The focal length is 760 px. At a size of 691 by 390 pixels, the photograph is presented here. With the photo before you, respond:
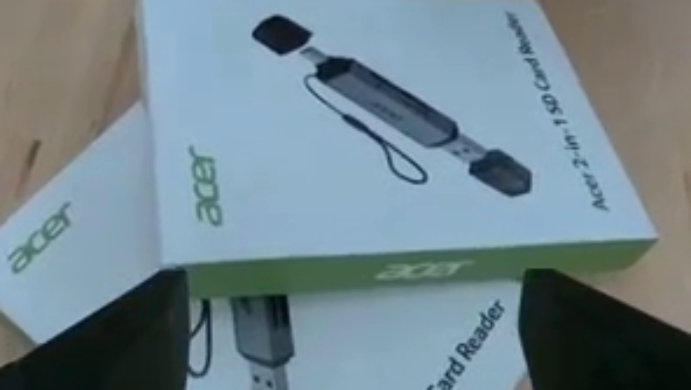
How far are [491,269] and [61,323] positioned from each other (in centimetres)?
9.7

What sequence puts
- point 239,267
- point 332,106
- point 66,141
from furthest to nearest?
point 66,141 > point 332,106 > point 239,267

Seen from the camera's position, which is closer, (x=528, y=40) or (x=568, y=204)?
(x=568, y=204)

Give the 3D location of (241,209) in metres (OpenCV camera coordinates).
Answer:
(-0.022, 0.003, 0.160)

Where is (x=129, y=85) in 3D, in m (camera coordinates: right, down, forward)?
(-0.063, -0.032, 0.214)

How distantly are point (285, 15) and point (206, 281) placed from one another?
73 mm

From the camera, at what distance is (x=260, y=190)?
0.16 m

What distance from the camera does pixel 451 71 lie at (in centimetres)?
19.4

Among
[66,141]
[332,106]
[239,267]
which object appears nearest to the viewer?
[239,267]

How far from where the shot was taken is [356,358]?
0.17 m

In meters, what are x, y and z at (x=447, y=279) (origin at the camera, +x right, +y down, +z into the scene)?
(0.023, 0.019, 0.174)

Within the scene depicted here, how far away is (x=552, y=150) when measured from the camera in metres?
0.19

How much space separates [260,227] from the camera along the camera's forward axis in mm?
158

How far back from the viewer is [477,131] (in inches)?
7.24

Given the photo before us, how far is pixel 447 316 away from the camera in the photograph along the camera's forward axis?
17.5 cm

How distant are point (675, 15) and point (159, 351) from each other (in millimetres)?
219

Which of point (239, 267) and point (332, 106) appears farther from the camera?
point (332, 106)

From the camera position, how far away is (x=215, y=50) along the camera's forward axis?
0.592 ft

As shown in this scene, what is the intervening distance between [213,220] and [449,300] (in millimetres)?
58

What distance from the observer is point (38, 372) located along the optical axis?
7.2 centimetres

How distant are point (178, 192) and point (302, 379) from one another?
4.8 centimetres

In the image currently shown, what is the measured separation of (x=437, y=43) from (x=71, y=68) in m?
0.10

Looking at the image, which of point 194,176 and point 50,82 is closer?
point 194,176
